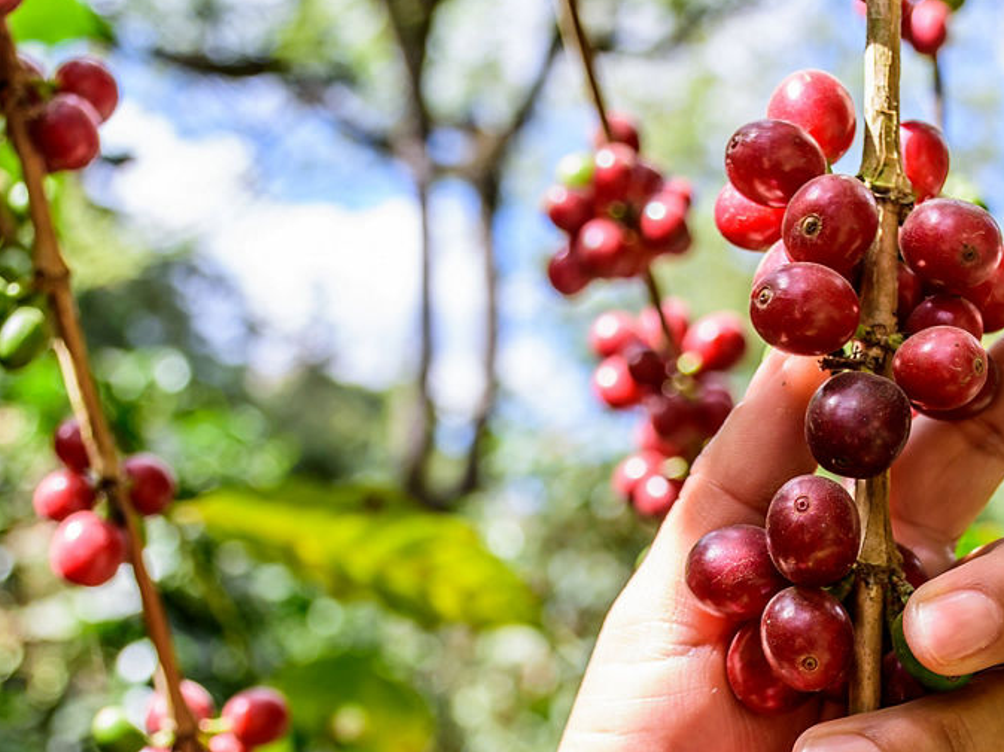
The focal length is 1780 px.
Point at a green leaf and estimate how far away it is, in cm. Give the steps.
Pixel: (371, 550)
Endpoints: (188, 501), (539, 603)
Size in pixels = √((539 − 188)² + (603 − 501)²) = 366 px
True size ≈ 10.5 cm
Distance = focal length × true size ÷ size in pixels = 1780 × 10.5 ÷ 366 = 51.1 cm
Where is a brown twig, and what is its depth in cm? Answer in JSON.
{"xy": [115, 486], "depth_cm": 38.6}
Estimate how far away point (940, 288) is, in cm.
27.2
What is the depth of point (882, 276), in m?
0.268
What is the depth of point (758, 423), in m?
0.328
